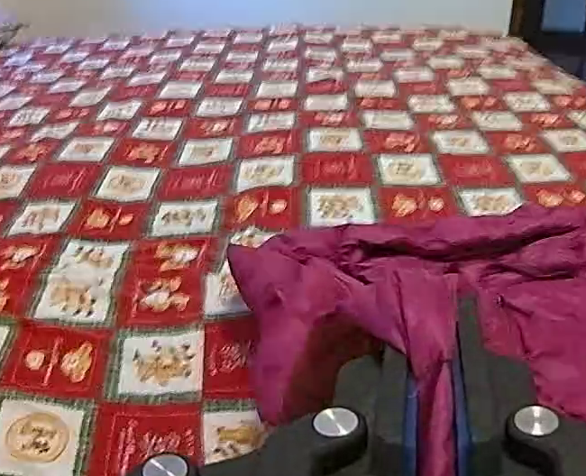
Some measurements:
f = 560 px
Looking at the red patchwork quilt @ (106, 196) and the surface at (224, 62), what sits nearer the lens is the red patchwork quilt @ (106, 196).
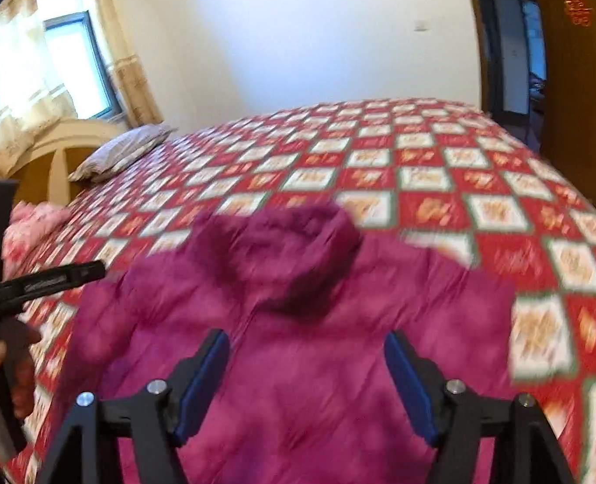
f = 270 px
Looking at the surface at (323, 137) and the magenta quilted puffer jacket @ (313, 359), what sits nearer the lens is the magenta quilted puffer jacket @ (313, 359).
